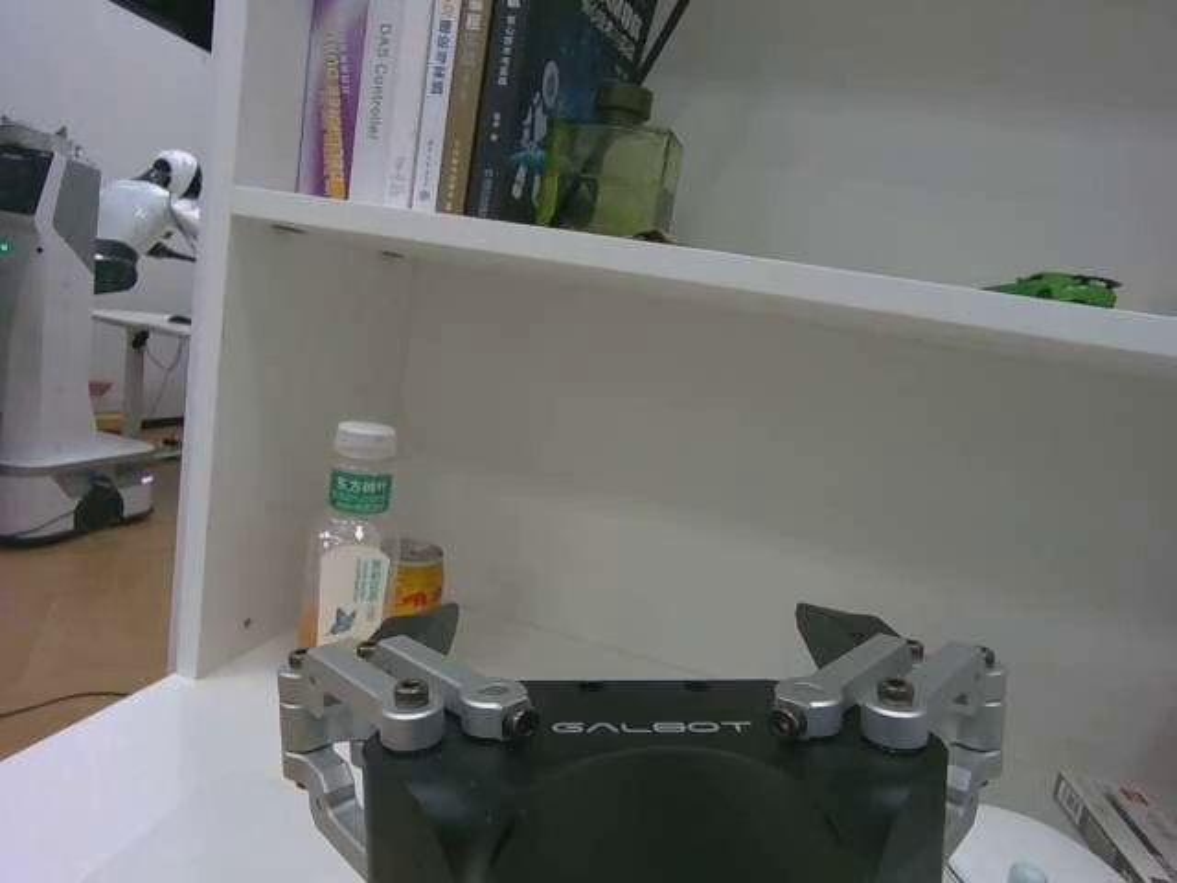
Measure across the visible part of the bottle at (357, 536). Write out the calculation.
Real span ≈ 5.3 cm
Endpoints: (313, 531), (393, 541)
Span in the image = √((393 − 313)² + (541 − 531)²) = 81 px
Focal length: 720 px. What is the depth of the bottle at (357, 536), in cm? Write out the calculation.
Depth = focal length × real span / span in the image = 720 × 5.3 / 81 = 47.1 cm
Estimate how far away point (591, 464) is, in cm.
67.1
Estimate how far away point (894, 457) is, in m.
0.60
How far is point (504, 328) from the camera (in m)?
0.68
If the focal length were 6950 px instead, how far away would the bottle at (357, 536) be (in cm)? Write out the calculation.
Depth = focal length × real span / span in the image = 6950 × 5.3 / 81 = 454.8 cm
